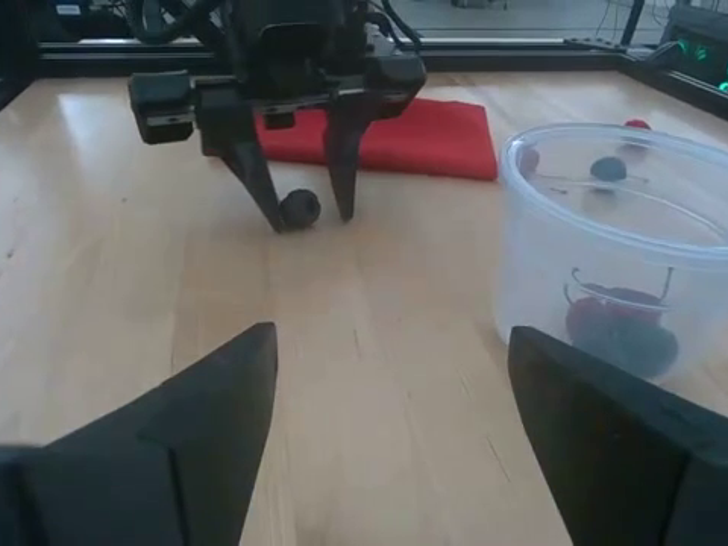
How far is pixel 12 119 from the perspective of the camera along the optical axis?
0.441 m

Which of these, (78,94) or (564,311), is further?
(78,94)

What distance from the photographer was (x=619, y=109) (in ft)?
1.761

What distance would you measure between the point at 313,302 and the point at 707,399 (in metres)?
0.184

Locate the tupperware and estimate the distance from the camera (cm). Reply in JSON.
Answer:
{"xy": [649, 258], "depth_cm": 16.1}

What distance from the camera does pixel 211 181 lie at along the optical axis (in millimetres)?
358

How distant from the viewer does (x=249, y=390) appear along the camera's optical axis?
8.5 centimetres

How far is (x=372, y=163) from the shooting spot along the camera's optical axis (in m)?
0.385

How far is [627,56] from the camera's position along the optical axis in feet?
2.168

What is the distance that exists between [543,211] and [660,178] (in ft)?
0.316

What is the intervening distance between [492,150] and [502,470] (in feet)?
0.931

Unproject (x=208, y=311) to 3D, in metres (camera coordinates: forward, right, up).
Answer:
(0.245, -0.078, -0.019)

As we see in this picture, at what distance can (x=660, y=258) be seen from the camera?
0.521ft

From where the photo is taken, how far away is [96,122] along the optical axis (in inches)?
17.45

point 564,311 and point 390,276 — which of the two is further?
point 390,276

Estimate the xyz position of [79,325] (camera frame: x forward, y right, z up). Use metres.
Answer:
(0.232, -0.136, -0.025)

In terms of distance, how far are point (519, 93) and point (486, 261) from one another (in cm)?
36.4

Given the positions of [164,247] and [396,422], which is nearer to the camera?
[396,422]
